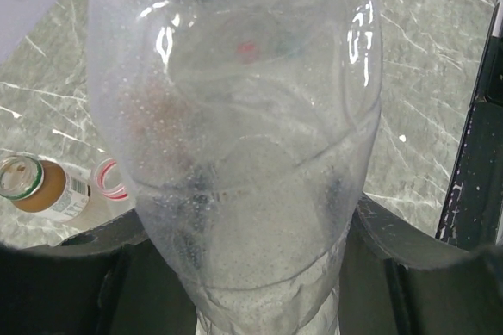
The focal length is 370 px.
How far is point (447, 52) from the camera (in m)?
0.56
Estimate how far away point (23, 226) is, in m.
0.48
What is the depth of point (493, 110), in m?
0.51
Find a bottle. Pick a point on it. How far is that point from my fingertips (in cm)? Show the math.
Where the fingertips would meet: pixel (273, 174), depth ≈ 14.9 cm
Bottle: pixel (46, 192), depth ≈ 35.1 cm
Ahead = object depth - fingertip depth = 35.1 - 14.9 = 20.2 cm
Right of the fingertips ≈ -22.4 cm
Down from the fingertips ≈ 4.1 cm
Distance = √(ahead² + right² + down²) = √(20.2² + (-22.4)² + 4.1²) = 30.4 cm
